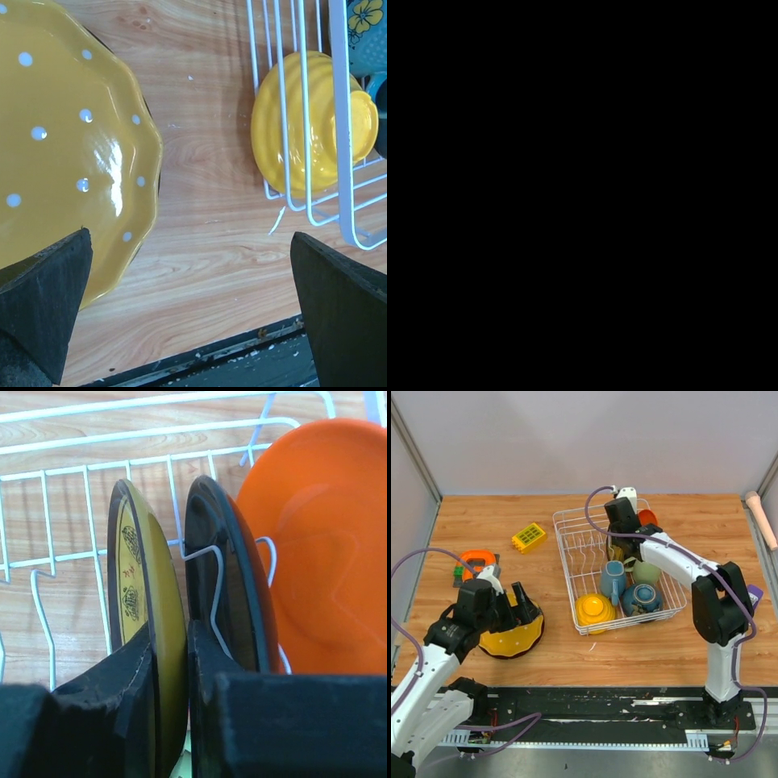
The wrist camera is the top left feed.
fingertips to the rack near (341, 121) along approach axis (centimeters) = 8
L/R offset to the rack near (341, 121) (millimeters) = 86 right
